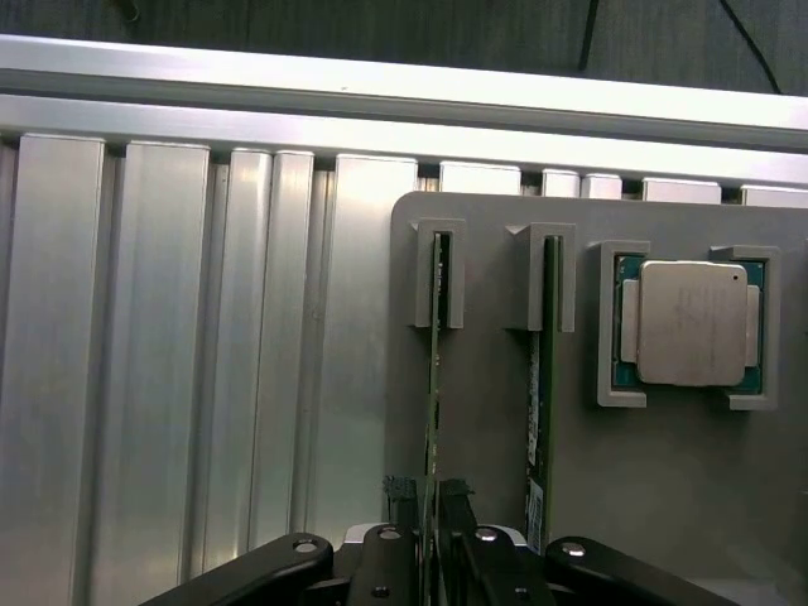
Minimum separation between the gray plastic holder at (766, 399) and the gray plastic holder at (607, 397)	2.8 cm
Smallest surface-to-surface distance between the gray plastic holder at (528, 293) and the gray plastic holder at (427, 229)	1.9 cm
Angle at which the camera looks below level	87 deg
